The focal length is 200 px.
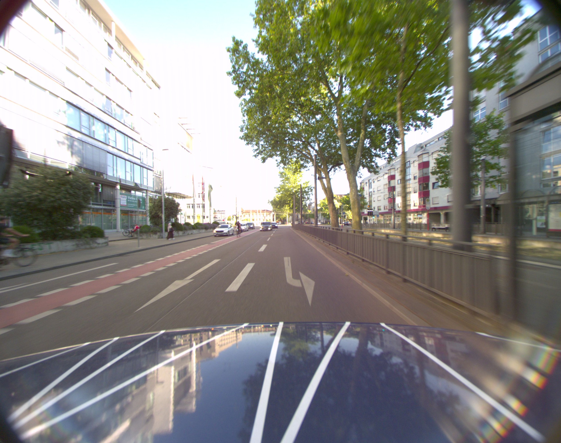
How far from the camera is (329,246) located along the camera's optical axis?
10145 millimetres

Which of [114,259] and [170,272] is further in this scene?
[114,259]

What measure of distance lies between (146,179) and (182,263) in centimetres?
2675

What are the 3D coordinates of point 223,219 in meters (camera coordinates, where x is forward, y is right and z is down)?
(41.90, -12.35, -0.89)

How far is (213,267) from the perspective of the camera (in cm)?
753

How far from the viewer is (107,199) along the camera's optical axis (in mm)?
24201

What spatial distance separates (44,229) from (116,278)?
794 cm

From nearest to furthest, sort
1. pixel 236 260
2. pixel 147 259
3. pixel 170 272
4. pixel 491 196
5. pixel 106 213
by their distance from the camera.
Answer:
pixel 170 272, pixel 236 260, pixel 147 259, pixel 106 213, pixel 491 196

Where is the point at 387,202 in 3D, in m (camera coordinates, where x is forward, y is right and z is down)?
(51.33, 27.70, -5.55)

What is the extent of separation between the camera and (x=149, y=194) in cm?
3227

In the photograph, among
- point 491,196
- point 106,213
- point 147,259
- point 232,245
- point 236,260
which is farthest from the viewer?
point 491,196

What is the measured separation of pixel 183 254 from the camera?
440 inches

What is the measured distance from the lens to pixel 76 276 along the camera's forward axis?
6.88m

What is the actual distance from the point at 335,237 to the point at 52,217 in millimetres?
14388

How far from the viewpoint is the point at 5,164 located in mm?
6823

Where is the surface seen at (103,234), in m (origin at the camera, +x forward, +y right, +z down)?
(13.04, -11.79, 0.70)

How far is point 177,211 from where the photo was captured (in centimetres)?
2211

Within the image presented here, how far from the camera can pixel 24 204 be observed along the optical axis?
30.8 feet

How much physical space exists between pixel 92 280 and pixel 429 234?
23.2 meters

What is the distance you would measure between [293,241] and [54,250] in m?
13.9

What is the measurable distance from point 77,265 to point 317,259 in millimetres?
10261

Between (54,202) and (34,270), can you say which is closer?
(34,270)

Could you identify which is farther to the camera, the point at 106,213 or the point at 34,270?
the point at 106,213
